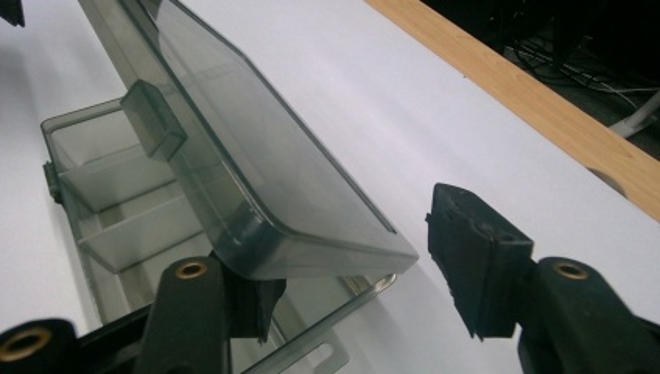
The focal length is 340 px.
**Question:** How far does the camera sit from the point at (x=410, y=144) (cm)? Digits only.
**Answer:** 28.1

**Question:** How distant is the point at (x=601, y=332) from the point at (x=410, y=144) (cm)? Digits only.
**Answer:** 23.9

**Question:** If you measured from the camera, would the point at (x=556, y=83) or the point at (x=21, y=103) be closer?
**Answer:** point at (x=21, y=103)

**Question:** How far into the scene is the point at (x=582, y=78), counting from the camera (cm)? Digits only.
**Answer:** 151.3

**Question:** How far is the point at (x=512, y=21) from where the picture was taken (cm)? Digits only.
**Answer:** 153.4

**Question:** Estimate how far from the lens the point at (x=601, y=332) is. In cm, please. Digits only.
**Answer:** 5.1

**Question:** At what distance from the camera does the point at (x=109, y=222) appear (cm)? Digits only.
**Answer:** 21.7

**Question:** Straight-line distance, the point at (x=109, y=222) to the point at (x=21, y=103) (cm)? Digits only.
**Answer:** 14.9

